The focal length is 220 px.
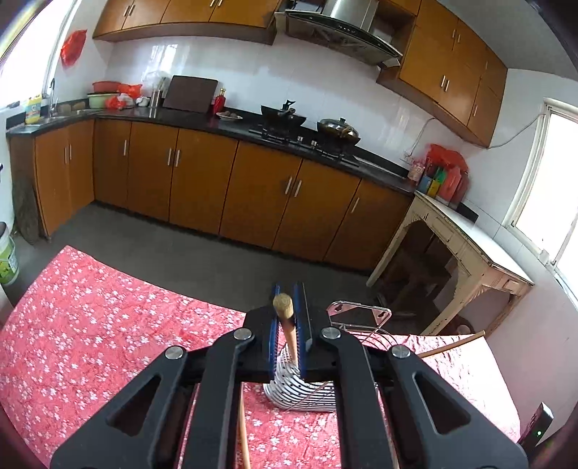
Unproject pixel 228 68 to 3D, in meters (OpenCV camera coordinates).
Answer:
(-0.472, -1.306, 1.352)

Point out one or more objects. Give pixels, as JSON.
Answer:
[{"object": "wire utensil basket", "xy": [307, 390]}, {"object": "wooden chopstick", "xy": [284, 316]}]

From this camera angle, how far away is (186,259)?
1270 mm

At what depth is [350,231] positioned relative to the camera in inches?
57.93

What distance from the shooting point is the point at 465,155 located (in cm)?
158.8

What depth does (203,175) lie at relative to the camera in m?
1.247

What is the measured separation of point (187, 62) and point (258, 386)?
207.7 cm

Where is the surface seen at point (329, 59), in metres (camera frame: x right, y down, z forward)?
(0.322, -1.370, 1.324)

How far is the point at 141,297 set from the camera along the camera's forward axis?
0.311m

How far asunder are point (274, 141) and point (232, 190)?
0.387 m

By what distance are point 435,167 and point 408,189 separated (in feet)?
2.065

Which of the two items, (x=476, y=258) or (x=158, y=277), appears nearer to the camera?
(x=476, y=258)

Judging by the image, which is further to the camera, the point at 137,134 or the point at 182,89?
the point at 182,89

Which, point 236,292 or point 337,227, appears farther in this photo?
point 337,227

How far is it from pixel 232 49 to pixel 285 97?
0.624 metres

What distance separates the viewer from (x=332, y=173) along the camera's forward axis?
1260 mm

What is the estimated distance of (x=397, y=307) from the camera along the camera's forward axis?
1223mm

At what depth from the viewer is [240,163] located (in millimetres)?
1218
